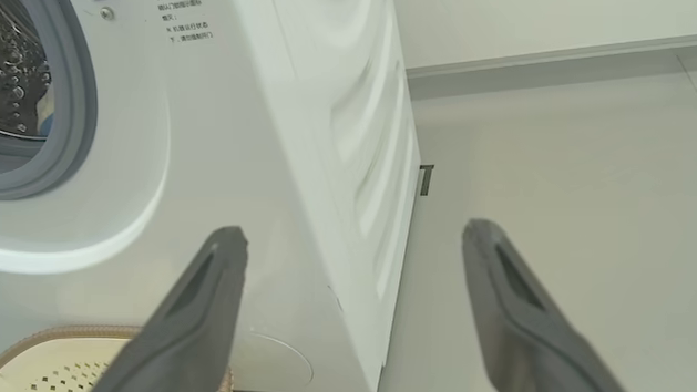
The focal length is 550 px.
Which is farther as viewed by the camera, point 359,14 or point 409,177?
point 409,177

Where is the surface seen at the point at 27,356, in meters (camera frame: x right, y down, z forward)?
(-0.348, 0.174, 0.597)

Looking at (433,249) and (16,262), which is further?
(433,249)

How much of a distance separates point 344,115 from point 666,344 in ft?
1.39

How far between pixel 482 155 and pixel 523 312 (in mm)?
850

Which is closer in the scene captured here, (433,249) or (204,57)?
(204,57)

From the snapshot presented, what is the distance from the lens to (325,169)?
0.46m

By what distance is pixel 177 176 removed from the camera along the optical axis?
0.41 m

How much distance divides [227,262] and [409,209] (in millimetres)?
706

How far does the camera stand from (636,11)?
2.816 ft

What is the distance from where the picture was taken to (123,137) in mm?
428

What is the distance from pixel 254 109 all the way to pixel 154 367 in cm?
29.7

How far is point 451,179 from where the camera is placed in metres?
0.87

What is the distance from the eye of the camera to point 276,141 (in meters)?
0.38

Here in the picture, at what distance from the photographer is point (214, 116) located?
371 mm

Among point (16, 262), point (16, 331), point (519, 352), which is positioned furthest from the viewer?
point (16, 331)

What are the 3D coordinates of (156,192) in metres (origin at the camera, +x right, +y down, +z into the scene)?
(-0.154, -0.003, 0.443)

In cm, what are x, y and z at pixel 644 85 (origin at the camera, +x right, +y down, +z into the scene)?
(53.2, -19.7, 95.1)

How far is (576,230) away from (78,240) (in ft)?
1.98

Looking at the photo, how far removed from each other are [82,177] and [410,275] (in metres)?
0.43

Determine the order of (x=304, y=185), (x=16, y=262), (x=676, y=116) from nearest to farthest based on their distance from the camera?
(x=304, y=185) → (x=16, y=262) → (x=676, y=116)

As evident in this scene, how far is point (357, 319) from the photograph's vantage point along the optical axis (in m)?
0.52

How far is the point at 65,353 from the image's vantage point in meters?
0.61
